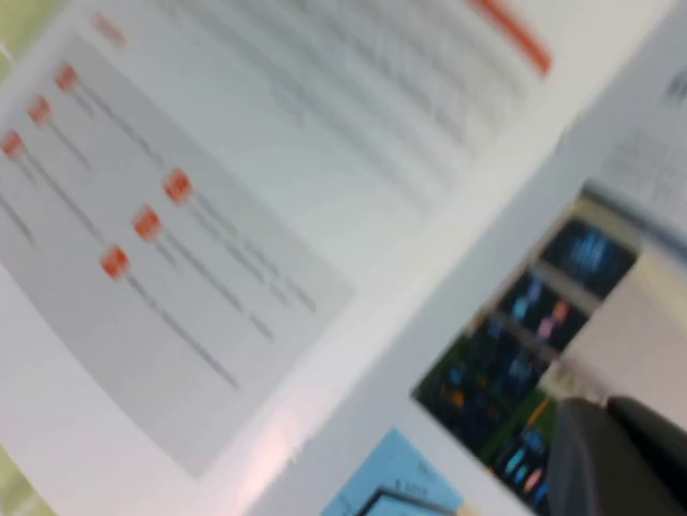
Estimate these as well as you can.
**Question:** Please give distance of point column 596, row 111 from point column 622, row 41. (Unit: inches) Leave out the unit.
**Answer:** 0.9

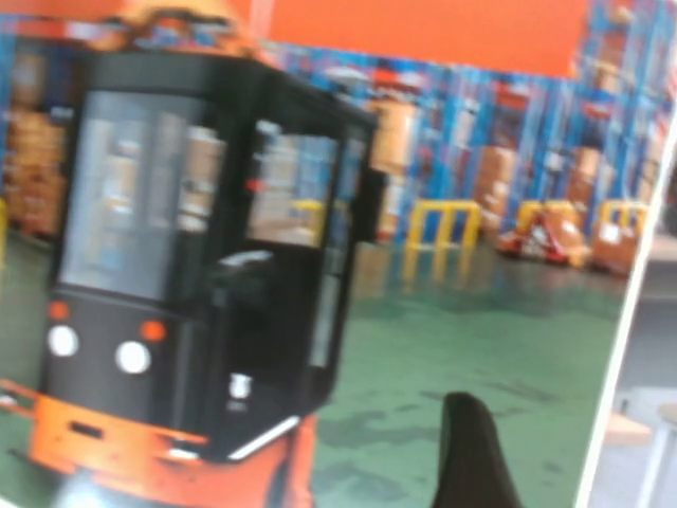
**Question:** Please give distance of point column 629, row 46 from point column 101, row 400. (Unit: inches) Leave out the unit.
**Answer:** 5.8

